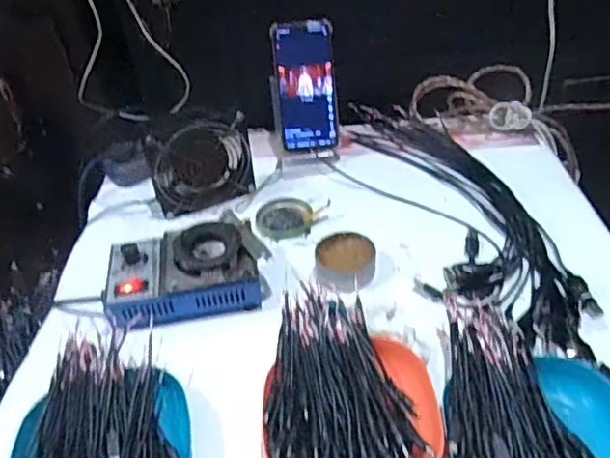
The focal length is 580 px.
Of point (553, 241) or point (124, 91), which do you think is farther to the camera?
point (124, 91)

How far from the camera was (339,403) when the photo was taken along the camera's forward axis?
1.508ft

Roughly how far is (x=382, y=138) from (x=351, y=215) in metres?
0.168

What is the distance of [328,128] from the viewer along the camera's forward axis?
75.8 centimetres

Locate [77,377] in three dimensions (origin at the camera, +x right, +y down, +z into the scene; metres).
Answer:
(-0.189, 0.123, 0.486)

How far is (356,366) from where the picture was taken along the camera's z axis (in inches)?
19.29

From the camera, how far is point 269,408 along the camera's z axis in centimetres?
46.3

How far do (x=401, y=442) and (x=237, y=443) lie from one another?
0.442 feet

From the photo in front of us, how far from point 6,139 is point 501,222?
2.143 feet

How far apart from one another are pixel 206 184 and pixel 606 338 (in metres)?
0.455

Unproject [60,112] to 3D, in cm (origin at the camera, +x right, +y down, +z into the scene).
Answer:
(-34.0, -16.2, 81.2)

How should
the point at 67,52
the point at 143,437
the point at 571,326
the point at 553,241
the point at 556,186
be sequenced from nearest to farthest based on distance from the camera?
the point at 143,437 → the point at 571,326 → the point at 553,241 → the point at 556,186 → the point at 67,52

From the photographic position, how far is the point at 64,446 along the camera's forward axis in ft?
1.442

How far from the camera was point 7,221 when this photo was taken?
0.857 metres

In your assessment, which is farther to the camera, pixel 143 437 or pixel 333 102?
pixel 333 102

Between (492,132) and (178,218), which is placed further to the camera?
(492,132)

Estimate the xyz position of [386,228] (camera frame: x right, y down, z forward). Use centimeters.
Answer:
(9.3, -0.1, 66.6)

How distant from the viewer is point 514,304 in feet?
1.852

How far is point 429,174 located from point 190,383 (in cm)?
39.3

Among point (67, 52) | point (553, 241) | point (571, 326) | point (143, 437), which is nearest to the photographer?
point (143, 437)

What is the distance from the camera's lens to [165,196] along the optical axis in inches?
27.31

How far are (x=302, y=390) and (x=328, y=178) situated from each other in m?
0.342

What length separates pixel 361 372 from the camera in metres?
0.487
